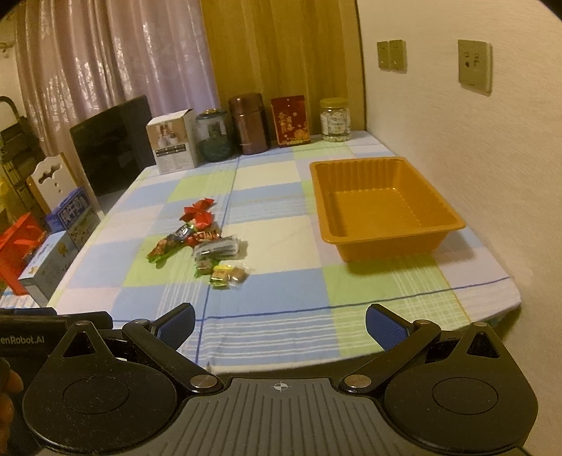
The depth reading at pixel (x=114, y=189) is 102.8 centimeters.
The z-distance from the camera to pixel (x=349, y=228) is 44.7 centimeters.
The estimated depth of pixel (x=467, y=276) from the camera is 31.6 centimeters.
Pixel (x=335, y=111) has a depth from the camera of 74.5 centimeters.
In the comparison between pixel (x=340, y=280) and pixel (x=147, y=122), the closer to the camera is pixel (x=340, y=280).
